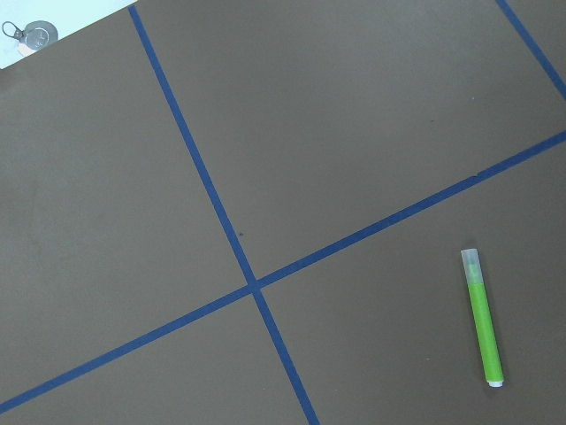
Which is nearer to us in this shot, pixel (523, 172) or pixel (32, 100)?
pixel (523, 172)
Estimate the real-world distance between pixel (523, 172) and pixel (32, 100). Give it in m.
0.597
In this picture, how far from the camera is pixel (159, 229), in m?
0.473
Please estimate how far pixel (159, 229) lies from pixel (552, 178). Give it in m.
0.434
depth of pixel (455, 302)
Give it in m.
0.423
Find the distance between pixel (554, 38) and the camera. Give it in m.
0.465
